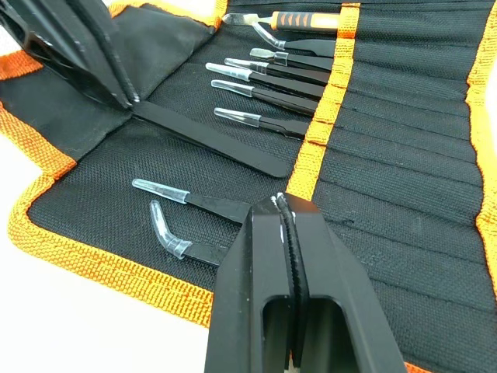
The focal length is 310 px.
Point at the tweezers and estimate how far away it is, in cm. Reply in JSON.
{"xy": [306, 106], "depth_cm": 14.7}
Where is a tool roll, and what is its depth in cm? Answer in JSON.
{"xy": [394, 159], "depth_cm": 12.6}
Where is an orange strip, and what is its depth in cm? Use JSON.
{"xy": [478, 77], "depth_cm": 14.9}
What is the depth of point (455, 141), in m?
0.133
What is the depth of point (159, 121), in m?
0.140
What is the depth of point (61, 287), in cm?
10.1
